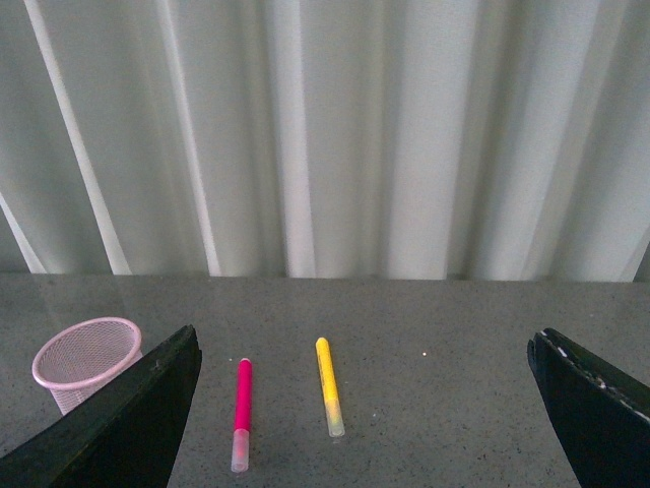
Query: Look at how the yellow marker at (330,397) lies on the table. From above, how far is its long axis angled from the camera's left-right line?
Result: 82°
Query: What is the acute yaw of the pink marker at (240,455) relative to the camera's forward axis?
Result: 7°
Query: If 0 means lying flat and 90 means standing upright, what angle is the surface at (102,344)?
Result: 56°
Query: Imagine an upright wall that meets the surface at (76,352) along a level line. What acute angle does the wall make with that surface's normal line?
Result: 55°
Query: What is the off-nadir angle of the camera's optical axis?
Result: 62°
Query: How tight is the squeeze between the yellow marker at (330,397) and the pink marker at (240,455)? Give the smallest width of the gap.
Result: 77 millimetres
